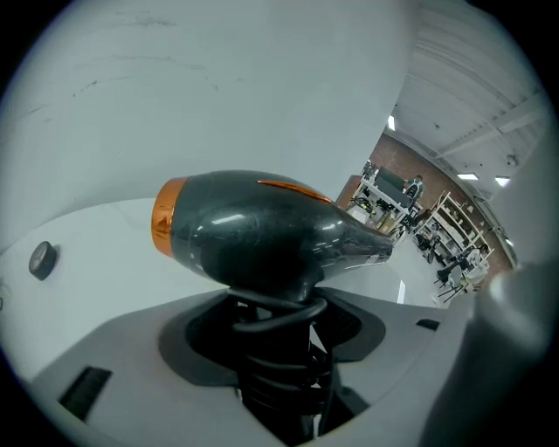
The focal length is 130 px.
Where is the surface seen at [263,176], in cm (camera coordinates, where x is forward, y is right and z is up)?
(8.8, -1.1, 3.2)

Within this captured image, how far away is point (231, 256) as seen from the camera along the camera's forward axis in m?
0.079

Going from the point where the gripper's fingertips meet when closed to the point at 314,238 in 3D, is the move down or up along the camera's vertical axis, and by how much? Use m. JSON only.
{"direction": "up", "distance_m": 0.043}

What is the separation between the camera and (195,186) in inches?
3.06

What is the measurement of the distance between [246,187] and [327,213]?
58 millimetres

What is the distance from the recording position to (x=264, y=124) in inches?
10.02

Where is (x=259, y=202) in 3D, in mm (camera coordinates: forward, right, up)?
(79, -12, 12)

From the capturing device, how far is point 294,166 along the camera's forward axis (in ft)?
1.411

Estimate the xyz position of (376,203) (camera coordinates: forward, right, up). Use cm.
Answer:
(299.3, 255.0, 51.5)

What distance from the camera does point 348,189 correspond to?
1092mm

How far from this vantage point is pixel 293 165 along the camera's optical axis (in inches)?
16.58

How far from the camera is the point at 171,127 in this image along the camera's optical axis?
5.75 inches

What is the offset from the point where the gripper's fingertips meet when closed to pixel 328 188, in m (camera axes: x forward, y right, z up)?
(0.678, 0.306, 0.277)

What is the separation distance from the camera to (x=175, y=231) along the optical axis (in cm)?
7.2

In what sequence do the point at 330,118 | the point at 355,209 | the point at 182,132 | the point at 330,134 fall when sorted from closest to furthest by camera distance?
the point at 182,132, the point at 330,118, the point at 330,134, the point at 355,209

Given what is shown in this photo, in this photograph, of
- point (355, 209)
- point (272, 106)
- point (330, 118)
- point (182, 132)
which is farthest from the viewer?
point (355, 209)

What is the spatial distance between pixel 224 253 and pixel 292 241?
0.144 ft

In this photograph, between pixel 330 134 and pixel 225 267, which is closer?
pixel 225 267

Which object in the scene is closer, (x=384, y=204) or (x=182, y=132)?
(x=182, y=132)

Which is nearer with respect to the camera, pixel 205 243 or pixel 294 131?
pixel 205 243

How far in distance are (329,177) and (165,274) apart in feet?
2.769

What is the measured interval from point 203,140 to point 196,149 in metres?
0.022

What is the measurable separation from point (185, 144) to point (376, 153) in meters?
6.341

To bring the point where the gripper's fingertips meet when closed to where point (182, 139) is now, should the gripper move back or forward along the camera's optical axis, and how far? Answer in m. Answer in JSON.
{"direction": "forward", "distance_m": 0.062}

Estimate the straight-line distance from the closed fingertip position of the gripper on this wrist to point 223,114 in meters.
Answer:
0.286

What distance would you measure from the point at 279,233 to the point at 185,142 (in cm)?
24.0

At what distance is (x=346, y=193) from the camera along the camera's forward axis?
44.35 inches
